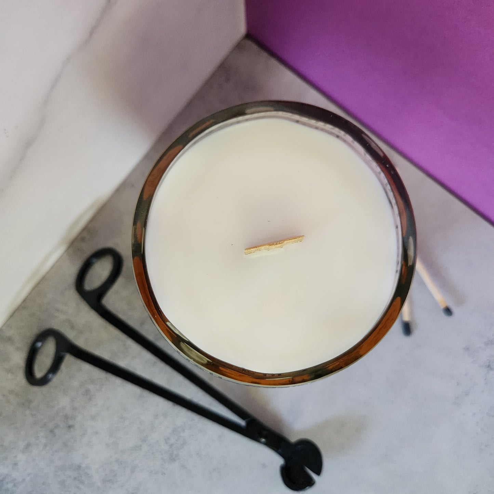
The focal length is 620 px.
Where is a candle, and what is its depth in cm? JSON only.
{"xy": [264, 212], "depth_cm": 17.9}
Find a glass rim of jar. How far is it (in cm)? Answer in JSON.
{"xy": [398, 213], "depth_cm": 17.7}
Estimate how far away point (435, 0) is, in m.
0.177
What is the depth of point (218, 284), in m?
0.179
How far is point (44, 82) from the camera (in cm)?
18.0
